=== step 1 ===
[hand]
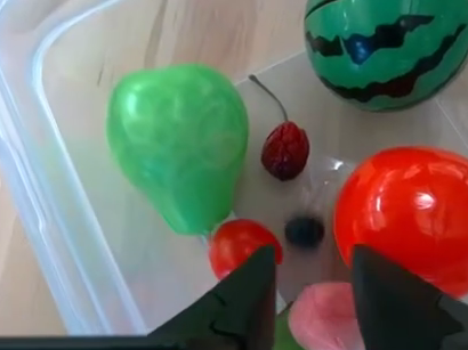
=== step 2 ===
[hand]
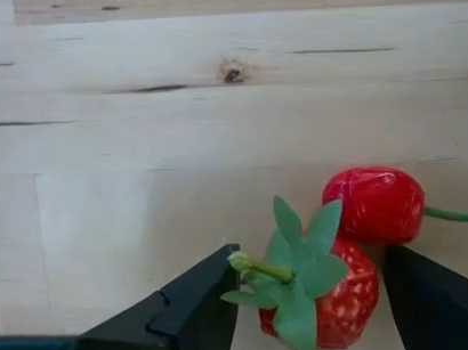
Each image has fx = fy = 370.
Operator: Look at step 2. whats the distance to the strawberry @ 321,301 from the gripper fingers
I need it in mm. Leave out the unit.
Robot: 22
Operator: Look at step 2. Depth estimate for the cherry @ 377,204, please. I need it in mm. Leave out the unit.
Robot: 90
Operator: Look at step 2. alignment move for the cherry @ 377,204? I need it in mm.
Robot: right: 12; up: 24
